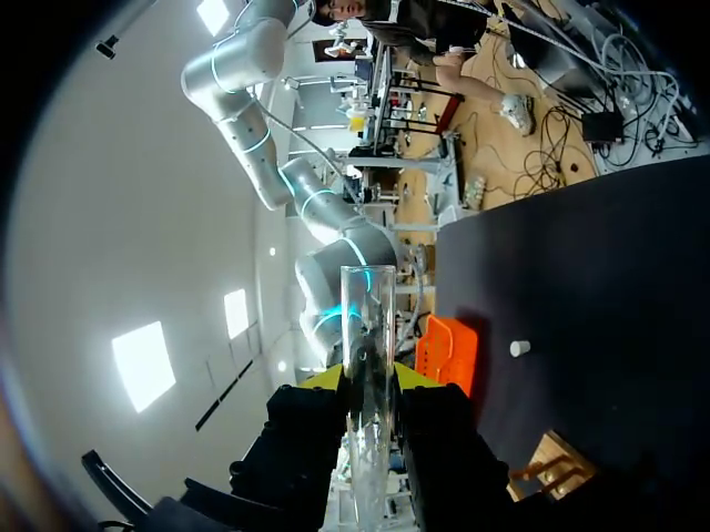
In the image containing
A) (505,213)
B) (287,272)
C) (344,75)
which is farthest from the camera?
(287,272)

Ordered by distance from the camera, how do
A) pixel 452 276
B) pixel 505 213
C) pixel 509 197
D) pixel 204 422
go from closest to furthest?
pixel 505 213 < pixel 452 276 < pixel 509 197 < pixel 204 422

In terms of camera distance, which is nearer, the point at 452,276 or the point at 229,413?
the point at 452,276

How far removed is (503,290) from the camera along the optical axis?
353mm

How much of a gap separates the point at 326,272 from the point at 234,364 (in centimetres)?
313.0

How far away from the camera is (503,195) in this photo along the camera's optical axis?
133.0 cm

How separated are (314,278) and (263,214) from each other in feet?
13.055

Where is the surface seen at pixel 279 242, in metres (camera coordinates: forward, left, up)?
(4.684, 1.846, 0.744)

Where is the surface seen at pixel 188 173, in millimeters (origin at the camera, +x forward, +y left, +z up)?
(1689, 1799, 1050)

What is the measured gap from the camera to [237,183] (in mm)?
2836

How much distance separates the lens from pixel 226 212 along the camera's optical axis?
2.620 m

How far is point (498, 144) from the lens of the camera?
127.4 cm

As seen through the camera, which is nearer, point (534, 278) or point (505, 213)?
point (534, 278)

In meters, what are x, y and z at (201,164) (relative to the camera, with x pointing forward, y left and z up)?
(1.888, 1.813, 1.240)

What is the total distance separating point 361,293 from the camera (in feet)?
0.310

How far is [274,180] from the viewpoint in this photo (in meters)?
0.500

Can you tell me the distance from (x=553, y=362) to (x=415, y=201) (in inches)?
137.58

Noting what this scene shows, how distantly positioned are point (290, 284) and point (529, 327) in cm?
522.7

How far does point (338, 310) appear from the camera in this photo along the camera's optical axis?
0.376m

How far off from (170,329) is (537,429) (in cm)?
239.3

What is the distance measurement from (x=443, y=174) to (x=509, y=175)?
3.041 feet

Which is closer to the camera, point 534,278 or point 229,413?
point 534,278

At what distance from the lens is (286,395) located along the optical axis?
85 millimetres
